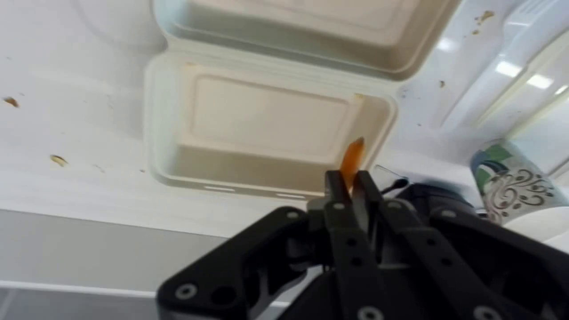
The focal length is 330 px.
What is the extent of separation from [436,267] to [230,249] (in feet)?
0.193

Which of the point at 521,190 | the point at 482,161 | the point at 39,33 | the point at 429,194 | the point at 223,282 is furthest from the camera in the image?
the point at 429,194

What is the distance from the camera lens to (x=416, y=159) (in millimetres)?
435

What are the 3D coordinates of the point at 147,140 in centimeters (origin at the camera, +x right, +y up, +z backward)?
(-13.5, 2.0, -31.7)

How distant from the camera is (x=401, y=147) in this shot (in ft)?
1.365

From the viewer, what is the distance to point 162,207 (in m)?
0.492

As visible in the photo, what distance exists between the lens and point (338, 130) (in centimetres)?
38.7

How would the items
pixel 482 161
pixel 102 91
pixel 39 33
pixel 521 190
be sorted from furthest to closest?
pixel 482 161 → pixel 521 190 → pixel 102 91 → pixel 39 33

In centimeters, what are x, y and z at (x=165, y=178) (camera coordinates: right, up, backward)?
(-13.1, -1.8, -35.2)

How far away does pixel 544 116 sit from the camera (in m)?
0.390

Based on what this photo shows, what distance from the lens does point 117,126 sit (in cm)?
36.9

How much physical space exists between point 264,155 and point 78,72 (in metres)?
0.213

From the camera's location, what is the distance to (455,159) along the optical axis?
43.9cm

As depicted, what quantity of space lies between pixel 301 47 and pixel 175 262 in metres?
0.403

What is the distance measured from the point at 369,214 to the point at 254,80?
0.229 meters

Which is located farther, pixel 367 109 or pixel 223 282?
pixel 367 109

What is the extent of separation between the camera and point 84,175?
0.430 meters

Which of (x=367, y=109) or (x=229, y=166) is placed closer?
(x=367, y=109)

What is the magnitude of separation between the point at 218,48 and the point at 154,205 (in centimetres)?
30.8

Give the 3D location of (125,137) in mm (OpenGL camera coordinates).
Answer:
(-189, 27, -381)

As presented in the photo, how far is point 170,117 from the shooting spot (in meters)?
0.340

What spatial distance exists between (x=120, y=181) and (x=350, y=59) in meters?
0.341
